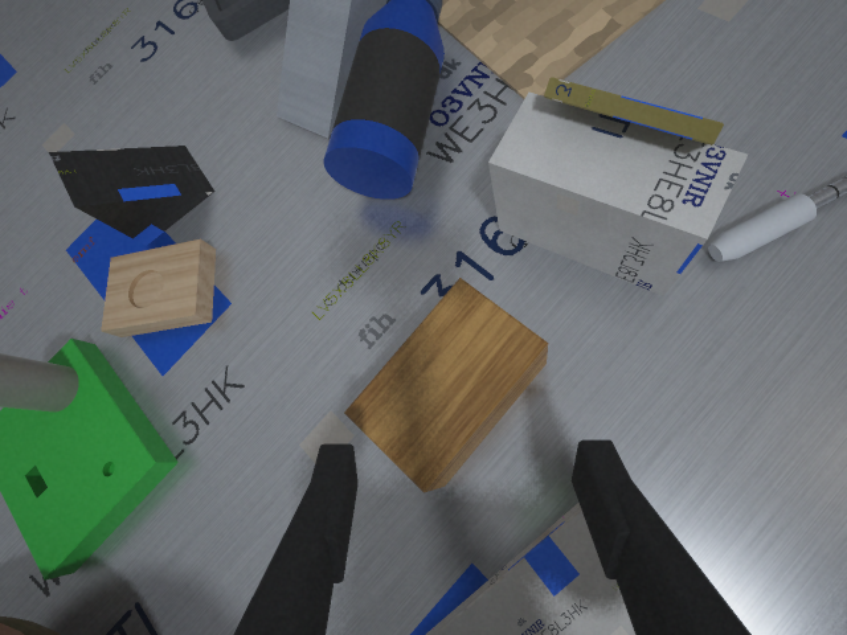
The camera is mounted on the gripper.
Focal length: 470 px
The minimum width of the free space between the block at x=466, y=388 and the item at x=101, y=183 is 0.176 m.
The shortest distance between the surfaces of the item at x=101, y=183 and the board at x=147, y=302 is 0.012 m.
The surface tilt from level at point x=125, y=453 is 0°.
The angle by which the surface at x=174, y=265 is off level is 0°.
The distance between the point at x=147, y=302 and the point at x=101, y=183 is 0.071 m.
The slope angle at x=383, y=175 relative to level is 90°.
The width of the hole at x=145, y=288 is 0.023 m.
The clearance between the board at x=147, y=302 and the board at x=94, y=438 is 0.015 m.
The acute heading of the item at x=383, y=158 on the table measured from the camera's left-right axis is 78°.
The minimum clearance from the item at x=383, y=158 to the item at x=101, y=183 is 0.092 m.
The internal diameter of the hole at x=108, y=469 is 0.007 m.
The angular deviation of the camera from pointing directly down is 21°.
